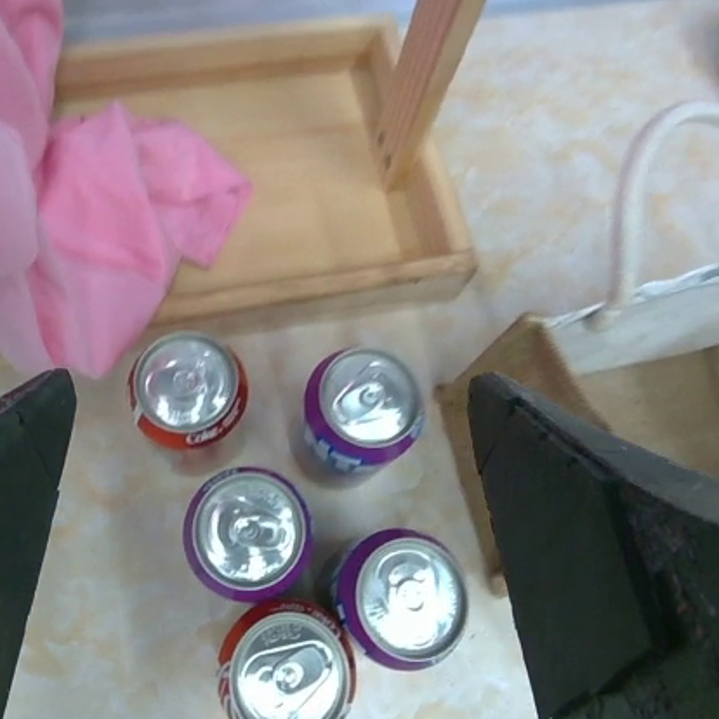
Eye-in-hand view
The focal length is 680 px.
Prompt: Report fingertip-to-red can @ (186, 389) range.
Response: 20.8 cm

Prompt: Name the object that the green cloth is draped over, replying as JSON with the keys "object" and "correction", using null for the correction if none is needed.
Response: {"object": "wooden tray", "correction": "The cloth is pink, not green."}

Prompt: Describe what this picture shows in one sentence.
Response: Black gripper fingers reach over a pale mottled surface holding several red and purple drink cans, with a wooden tray, a pink cloth and a box with a white handle around them.

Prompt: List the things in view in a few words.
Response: Drink cans, wooden tray, pink cloth, box with white handle, black gripper fingers

